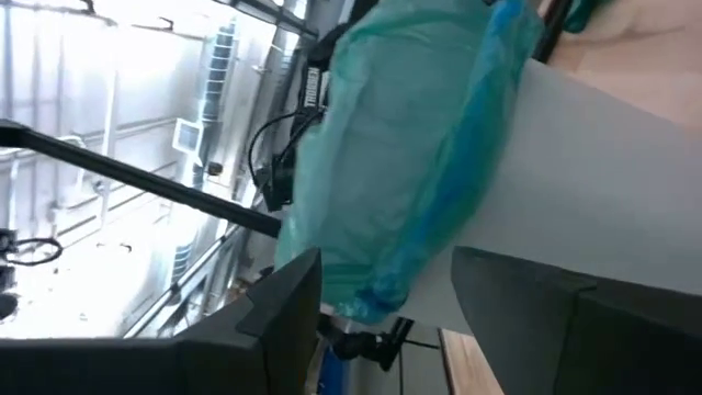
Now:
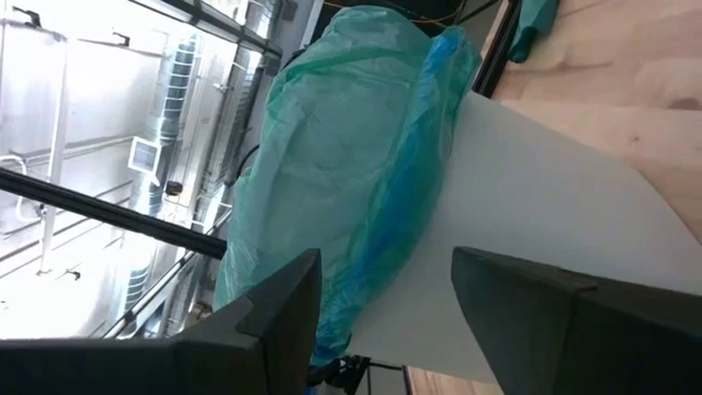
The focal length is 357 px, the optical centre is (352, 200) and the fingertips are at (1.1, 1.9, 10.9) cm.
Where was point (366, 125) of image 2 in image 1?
[434, 84]
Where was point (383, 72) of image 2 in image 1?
[444, 36]
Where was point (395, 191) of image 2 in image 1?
[462, 145]
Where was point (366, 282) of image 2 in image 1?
[430, 235]
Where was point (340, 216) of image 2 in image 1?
[407, 169]
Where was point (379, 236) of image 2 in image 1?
[447, 187]
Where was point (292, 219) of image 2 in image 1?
[360, 175]
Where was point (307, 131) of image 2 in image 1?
[375, 89]
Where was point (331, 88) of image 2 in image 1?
[395, 50]
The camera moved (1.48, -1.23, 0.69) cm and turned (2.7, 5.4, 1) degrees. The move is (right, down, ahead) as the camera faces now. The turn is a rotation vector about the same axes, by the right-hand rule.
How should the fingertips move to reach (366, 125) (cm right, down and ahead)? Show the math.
Same point in image 1: (434, 84)
Lens distortion: small
Corrected for the turn = (434, 84) rotated by (-2.7, -5.4, -1) degrees = (397, 103)
Parallax in x = 397 - 366 = 31 px
Pixels from centre = 397 - 352 = 45 px
Depth = (focal length * move right - pixels from centre * move ahead) / parallax = (357 * 1.48 - 45 * 0.69) / 31 = (528.36 - 31.05) / 31 = 497.31 / 31 = 16.0 cm
Right of the camera = (x - centre x) * depth / focal length = (366 - 352) * 16.0 / 357 = 0.6 cm
Down from the camera = (y - centre y) * depth / focal length = (125 - 200) * 16.0 / 357 = -3.4 cm
From the fingertips = (right, down, depth) - fingertips = (0.6, -3.4, 16.0) - (1.1, 1.9, 10.9) = (-0.5, -5.3, 5.1) cm
Between the fingers? no
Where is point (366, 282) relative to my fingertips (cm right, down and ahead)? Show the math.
Same point in image 1: (430, 235)
Lens distortion: small
Corrected for the turn = (430, 235) rotated by (-2.7, -5.4, -1) degrees = (396, 250)
Parallax in y = 250 - 282 = -32 px
Pixels from centre = 250 - 200 = 50 px
Depth = (focal length * move down - pixels from centre * move ahead) / parallax = (357 * (-1.23) - 50 * 0.69) / (-32) = (-439.11 - 34.5) / (-32) = -473.61 / (-32) = 14.8 cm
Right of the camera = (x - centre x) * depth / focal length = (366 - 352) * 14.8 / 357 = 0.6 cm
Down from the camera = (y - centre y) * depth / focal length = (282 - 200) * 14.8 / 357 = 3.4 cm
From the fingertips = (right, down, depth) - fingertips = (0.6, 3.4, 14.8) - (1.1, 1.9, 10.9) = (-0.5, 1.5, 3.9) cm
Between the fingers? no
